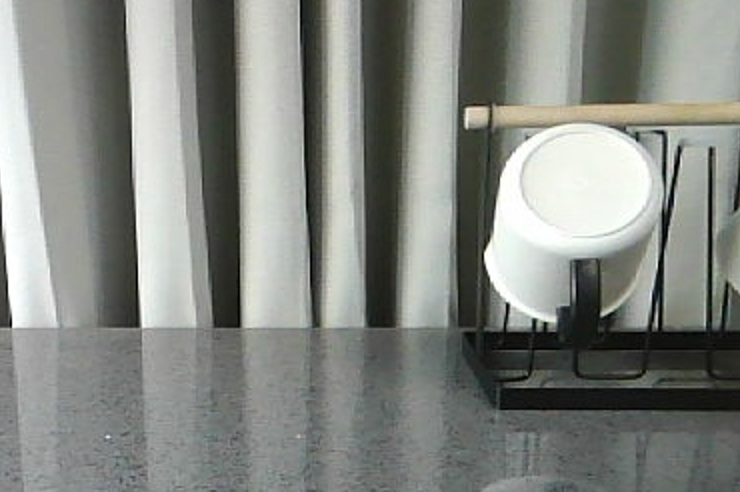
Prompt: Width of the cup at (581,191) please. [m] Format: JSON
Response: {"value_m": 0.087}

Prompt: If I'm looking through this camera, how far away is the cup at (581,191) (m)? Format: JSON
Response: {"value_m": 0.548}

